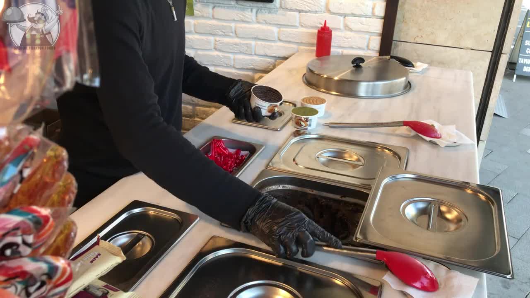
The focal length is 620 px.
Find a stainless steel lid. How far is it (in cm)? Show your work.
Position in the image: (437, 221)
Opposite edges: (367, 201), (507, 240)
Span in pixels = sqrt((507 - 367)^2 + (240 - 201)^2) = 145 px
Physical span ≈ 28.3 cm
Distance from the camera = focal length * physical span / span in pixels = 620 * 28.3 / 145 = 121.0 cm
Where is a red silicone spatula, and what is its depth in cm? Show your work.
Position in the image: (393, 264)
Opposite edges: (316, 242), (437, 280)
Span in pixels = sqrt((437 - 316)^2 + (280 - 242)^2) = 127 px
Physical span ≈ 21.7 cm
Distance from the camera = focal length * physical span / span in pixels = 620 * 21.7 / 127 = 105.9 cm
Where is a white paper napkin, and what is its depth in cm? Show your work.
Position in the image: (444, 132)
Opposite edges: (397, 128), (474, 142)
Span in pixels = sqrt((474 - 397)^2 + (142 - 128)^2) = 78 px
Physical span ≈ 19.7 cm
Distance from the camera = focal length * physical span / span in pixels = 620 * 19.7 / 78 = 156.6 cm
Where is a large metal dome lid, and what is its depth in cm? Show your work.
Position in the image: (357, 76)
Opposite edges: (306, 73), (407, 78)
Span in pixels = sqrt((407 - 306)^2 + (78 - 73)^2) = 101 px
Physical span ≈ 32.3 cm
Distance from the camera = focal length * physical span / span in pixels = 620 * 32.3 / 101 = 198.3 cm
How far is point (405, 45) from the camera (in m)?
2.304
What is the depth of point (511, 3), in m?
2.130
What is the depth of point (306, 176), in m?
1.380
